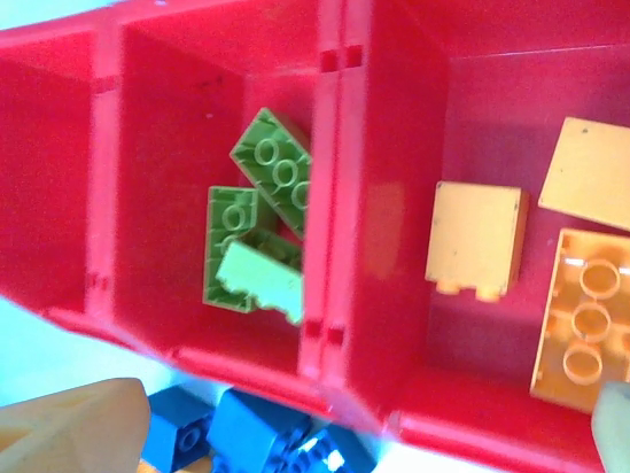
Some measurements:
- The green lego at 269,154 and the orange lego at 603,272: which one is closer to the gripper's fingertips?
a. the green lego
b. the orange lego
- b. the orange lego
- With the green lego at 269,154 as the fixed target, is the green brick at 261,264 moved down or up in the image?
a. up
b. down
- a. up
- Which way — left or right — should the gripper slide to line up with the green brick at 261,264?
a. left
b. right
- a. left
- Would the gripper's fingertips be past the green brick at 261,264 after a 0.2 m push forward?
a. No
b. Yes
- b. Yes
